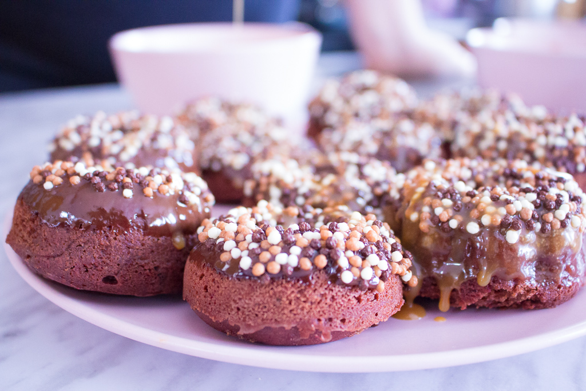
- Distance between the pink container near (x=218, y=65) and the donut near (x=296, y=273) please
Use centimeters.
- Just about 21.1 cm.
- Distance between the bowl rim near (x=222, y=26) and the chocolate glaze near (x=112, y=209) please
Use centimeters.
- Just about 25.2 cm.
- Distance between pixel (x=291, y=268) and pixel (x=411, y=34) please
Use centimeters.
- Just about 38.4 cm.
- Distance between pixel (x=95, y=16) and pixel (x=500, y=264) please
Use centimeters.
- Just about 39.5 cm.
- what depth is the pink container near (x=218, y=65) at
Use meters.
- Approximately 0.413 m.
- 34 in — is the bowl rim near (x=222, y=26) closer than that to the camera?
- Yes
